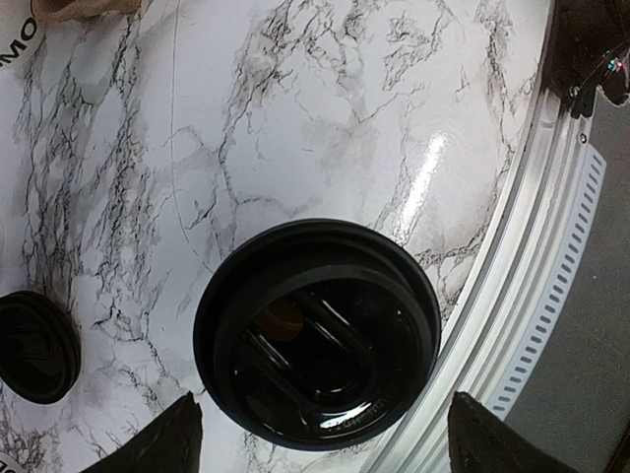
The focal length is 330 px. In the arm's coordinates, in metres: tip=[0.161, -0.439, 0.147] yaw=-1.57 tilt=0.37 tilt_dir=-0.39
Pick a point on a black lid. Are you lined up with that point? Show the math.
Black lid: pixel (316, 335)
Spot straight below the gripper: (321, 406)
Gap right in the picture ~ -0.001 m
Gap up in the picture ~ 0.025 m
Picture right, in the arm's axes = (cos(yaw), sin(yaw)) = (cos(-1.57), sin(-1.57)) = (0.001, -1.000)
Picture up, in the arm's axes = (-sin(yaw), cos(yaw)) = (1.000, 0.001)
Move = gap right * picture right + gap up * picture up = -0.001 * (0.001, -1.000) + 0.025 * (1.000, 0.001) = (0.025, 0.001) m
Target = tip + move = (0.161, -0.439) + (0.025, 0.001) = (0.186, -0.438) m
Length of the move = sqrt(0.025**2 + 0.001**2) = 0.025 m
Lined up (within 0.02 m)? 0.025 >= 0.02, so no
